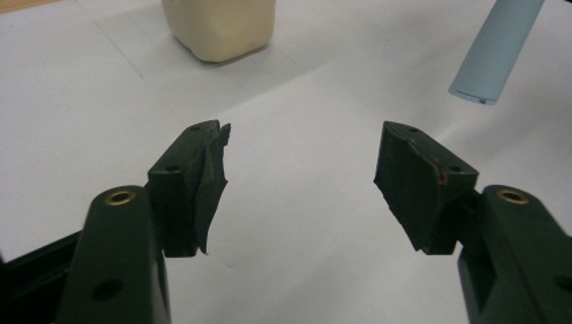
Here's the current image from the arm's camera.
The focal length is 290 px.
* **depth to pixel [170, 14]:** 0.245 metres
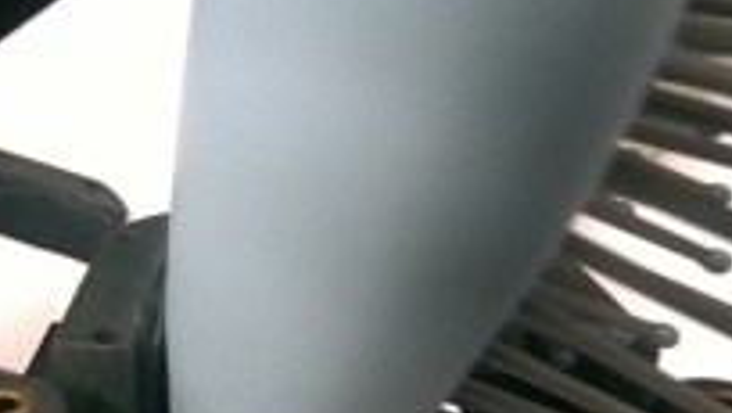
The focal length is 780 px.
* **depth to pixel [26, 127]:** 0.414 metres
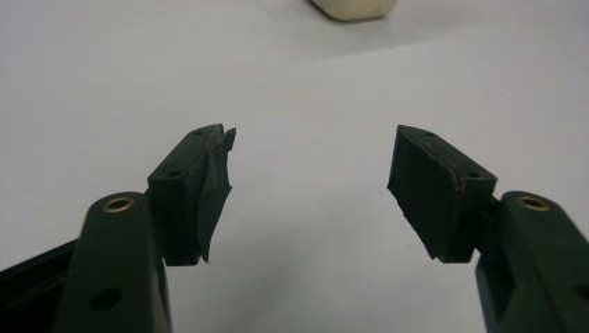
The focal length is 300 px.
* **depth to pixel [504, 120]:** 0.225 metres
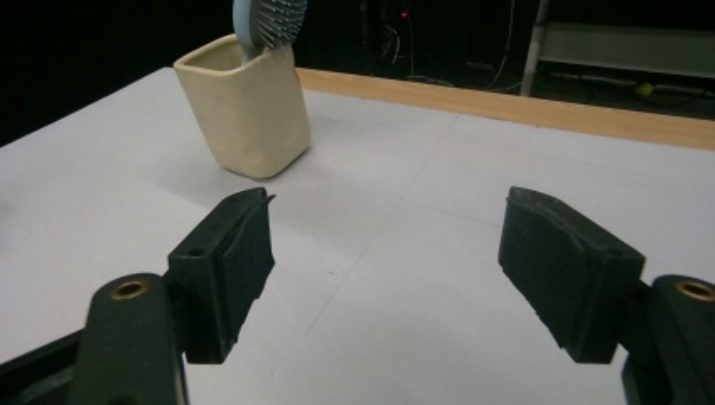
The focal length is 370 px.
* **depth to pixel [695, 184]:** 0.278 metres
